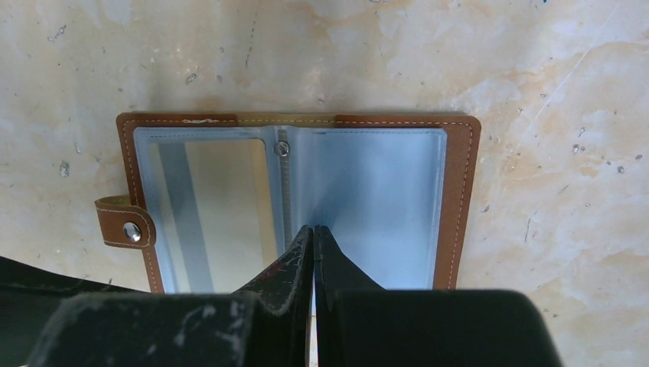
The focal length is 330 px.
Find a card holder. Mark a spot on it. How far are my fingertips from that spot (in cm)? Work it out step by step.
Where the fingertips would meet: pixel (315, 231), depth ≈ 14.9 cm
Card holder: pixel (242, 176), depth ≈ 15.3 cm
Ahead = object depth - fingertip depth = 15.3 - 14.9 = 0.4 cm
Right of the fingertips ≈ -3.4 cm
Down from the fingertips ≈ -2.5 cm
Distance = √(ahead² + right² + down²) = √(0.4² + (-3.4)² + (-2.5)²) = 4.2 cm
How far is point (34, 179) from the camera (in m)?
0.170
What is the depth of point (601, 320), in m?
0.160
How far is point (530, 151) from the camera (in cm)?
13.8
